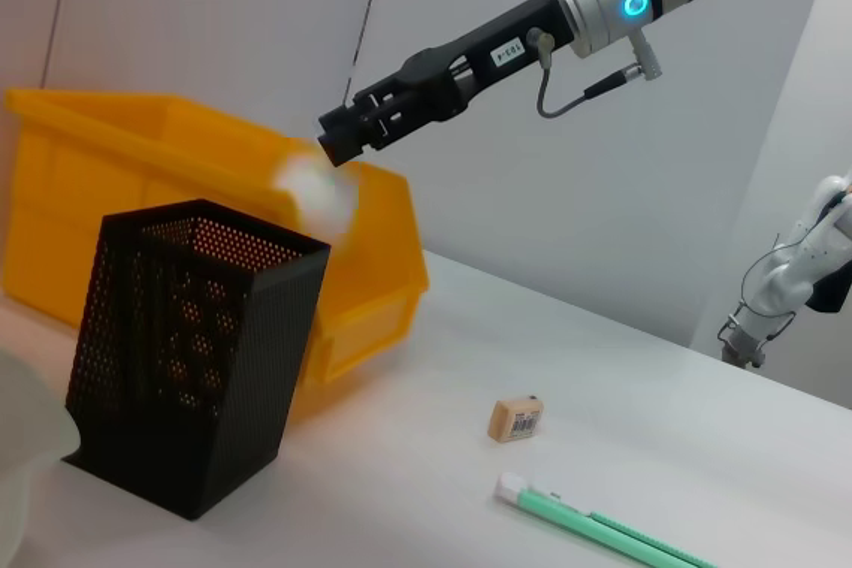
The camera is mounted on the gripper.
For the pen holder versus the eraser, closer to the camera is the pen holder.
The pen holder is roughly 98 mm across.
Taking depth into account, the white paper ball @ [317, 187] and the pen holder @ [181, 360] are 197 mm apart.
